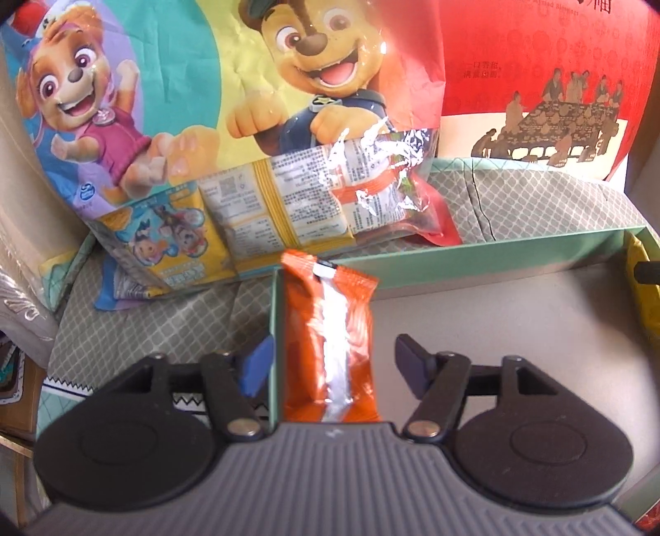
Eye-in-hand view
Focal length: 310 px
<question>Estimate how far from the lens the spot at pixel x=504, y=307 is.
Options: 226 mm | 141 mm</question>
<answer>226 mm</answer>
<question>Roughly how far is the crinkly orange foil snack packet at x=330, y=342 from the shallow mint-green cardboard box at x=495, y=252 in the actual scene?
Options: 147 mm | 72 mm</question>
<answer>147 mm</answer>
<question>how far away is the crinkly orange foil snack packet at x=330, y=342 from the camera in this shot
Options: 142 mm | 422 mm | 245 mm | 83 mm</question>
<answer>142 mm</answer>
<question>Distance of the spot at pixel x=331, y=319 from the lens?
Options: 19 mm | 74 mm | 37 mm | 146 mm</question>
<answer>146 mm</answer>
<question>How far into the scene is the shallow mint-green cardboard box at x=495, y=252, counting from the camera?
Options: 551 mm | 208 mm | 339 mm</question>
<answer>208 mm</answer>
